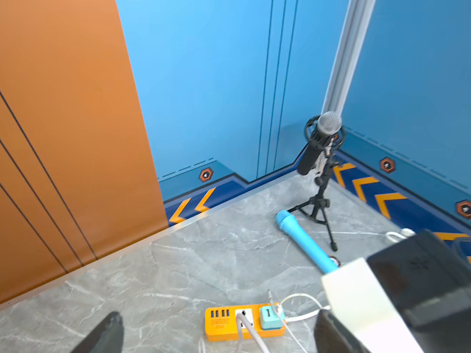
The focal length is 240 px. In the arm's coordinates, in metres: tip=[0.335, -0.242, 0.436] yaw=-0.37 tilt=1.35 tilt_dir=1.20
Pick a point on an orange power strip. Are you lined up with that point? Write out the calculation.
Orange power strip: pixel (219, 329)
Going straight down, the gripper lands: below the image
Gap right in the image ≈ -0.006 m
Gap up in the image ≈ 0.153 m
Image right, in the arm's axes = (cos(yaw), sin(yaw)) = (cos(-0.37), sin(-0.37)) = (0.932, -0.362)
Image up, in the arm's axes = (-sin(yaw), cos(yaw)) = (0.362, 0.932)
Move = gap right * image right + gap up * image up = -0.006 * (0.932, -0.362) + 0.153 * (0.362, 0.932) = (0.050, 0.145) m
New position = tip + move = (0.335, -0.242) + (0.050, 0.145) = (0.385, -0.097) m
Length of the move = sqrt(0.050^2 + 0.145^2) = 0.153 m
Lined up (within 0.02 m)? 0.153 >= 0.02, so no
